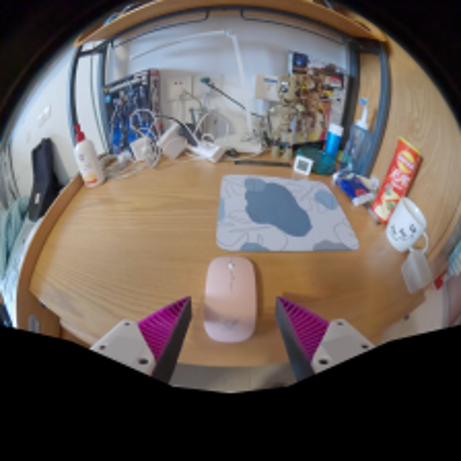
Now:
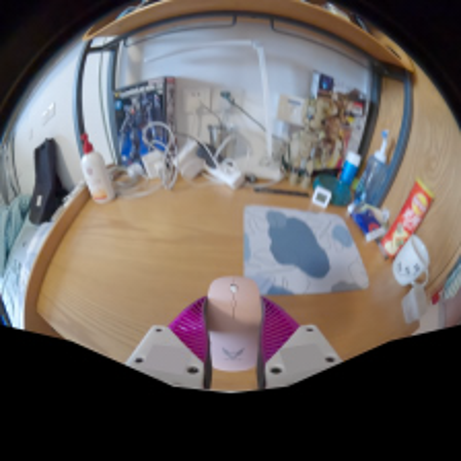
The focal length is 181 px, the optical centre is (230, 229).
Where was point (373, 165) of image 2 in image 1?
[356, 134]
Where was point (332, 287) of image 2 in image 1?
[314, 245]
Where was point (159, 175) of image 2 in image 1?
[145, 157]
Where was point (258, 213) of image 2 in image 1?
[236, 180]
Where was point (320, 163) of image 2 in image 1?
[301, 136]
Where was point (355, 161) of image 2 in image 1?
[337, 132]
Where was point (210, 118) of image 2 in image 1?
[193, 102]
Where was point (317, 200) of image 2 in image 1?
[299, 169]
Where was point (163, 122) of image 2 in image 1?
[148, 108]
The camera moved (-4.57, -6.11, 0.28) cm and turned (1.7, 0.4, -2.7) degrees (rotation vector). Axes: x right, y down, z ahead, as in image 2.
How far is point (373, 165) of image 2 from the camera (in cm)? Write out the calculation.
Match in image 1: (356, 134)
Lens distortion: too large to triangulate
Depth: about 36.7 cm
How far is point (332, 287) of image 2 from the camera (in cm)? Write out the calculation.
Match in image 1: (314, 245)
Lens distortion: too large to triangulate
Depth: about 27.3 cm
